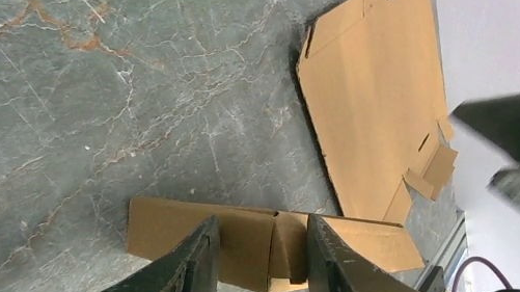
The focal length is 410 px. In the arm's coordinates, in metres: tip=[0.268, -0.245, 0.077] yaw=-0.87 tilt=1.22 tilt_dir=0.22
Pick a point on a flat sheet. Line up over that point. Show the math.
Flat sheet: pixel (375, 101)
Spot straight below the gripper: (260, 227)
Gap right in the image ≈ 0.276 m
Gap up in the image ≈ 0.127 m
Image right, in the arm's axes = (cos(yaw), sin(yaw)) = (cos(-0.87), sin(-0.87)) = (0.645, -0.764)
Image up, in the arm's axes = (-sin(yaw), cos(yaw)) = (0.764, 0.645)
Move = gap right · image right + gap up · image up = 0.276 · (0.645, -0.764) + 0.127 · (0.764, 0.645) = (0.275, -0.129) m
Target = tip + move = (0.268, -0.245) + (0.275, -0.129) = (0.543, -0.374) m
Length of the move = √(0.275² + (-0.129)²) = 0.304 m
Lined up before the move (within 0.02 m)? 0.304 ≥ 0.02, so no
